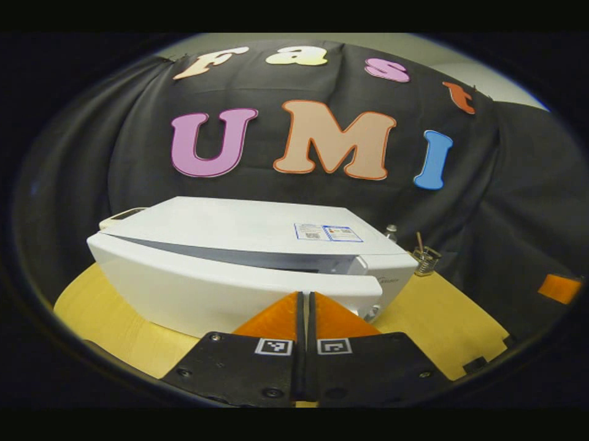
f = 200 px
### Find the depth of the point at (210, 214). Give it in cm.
About 28.3 centimeters

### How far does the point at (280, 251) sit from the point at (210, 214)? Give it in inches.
About 6.0 inches

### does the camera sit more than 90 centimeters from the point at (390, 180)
No

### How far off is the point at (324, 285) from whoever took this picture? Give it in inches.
About 5.9 inches

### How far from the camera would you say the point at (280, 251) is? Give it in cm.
About 19.5 centimeters

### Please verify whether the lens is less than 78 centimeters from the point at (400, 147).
Yes

